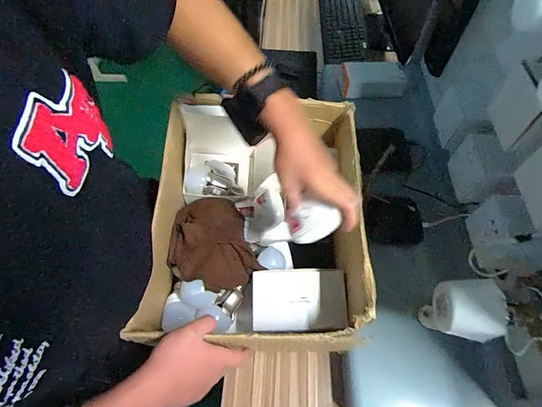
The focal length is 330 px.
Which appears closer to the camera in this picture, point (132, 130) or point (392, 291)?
point (132, 130)

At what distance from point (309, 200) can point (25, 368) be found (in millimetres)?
322

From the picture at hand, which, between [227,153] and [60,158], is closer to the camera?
[60,158]

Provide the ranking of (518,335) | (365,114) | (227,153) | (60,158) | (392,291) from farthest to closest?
(365,114) → (227,153) → (392,291) → (518,335) → (60,158)

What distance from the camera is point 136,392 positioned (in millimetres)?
354

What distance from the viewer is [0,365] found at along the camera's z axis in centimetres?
20.5

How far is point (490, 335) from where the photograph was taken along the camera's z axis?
16.26 inches

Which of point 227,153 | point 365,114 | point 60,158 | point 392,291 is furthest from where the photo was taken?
point 365,114

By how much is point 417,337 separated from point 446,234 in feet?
0.664

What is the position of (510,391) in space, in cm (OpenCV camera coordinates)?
(35.2, 27.5, 49.1)

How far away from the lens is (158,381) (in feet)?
1.199

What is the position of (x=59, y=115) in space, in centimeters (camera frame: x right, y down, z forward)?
(-15.1, -6.3, 23.9)

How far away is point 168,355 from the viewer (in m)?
0.372

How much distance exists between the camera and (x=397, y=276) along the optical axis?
0.633 metres

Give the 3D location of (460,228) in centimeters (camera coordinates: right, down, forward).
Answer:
(35.8, 4.8, 63.3)

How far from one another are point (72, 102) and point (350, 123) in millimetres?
439

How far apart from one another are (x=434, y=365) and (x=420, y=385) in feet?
0.135

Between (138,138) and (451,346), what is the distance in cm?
59.3

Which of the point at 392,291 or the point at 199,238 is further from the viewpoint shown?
the point at 392,291

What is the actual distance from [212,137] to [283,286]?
1.119ft

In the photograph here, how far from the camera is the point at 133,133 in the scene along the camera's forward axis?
478 millimetres

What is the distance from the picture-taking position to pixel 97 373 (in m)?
0.370

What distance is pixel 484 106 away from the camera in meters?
0.681
